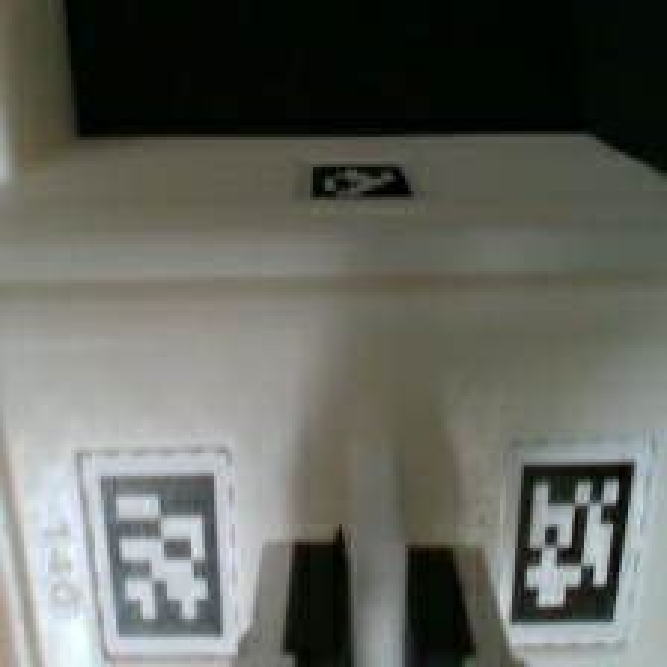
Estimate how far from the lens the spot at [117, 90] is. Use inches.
4.9 in.

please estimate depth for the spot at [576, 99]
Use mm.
127 mm.

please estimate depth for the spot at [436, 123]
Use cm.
12.8 cm.

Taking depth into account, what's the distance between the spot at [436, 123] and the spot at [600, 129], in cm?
4.5 cm.

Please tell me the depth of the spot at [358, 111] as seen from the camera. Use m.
0.127 m.

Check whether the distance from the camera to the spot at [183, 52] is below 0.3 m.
Yes.

